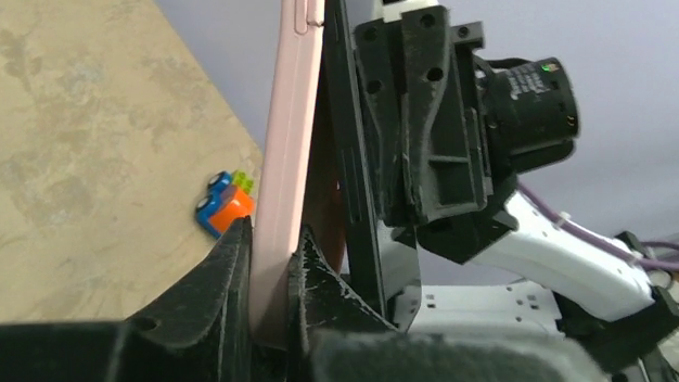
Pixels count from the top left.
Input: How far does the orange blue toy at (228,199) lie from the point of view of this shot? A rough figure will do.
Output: 23 inches.
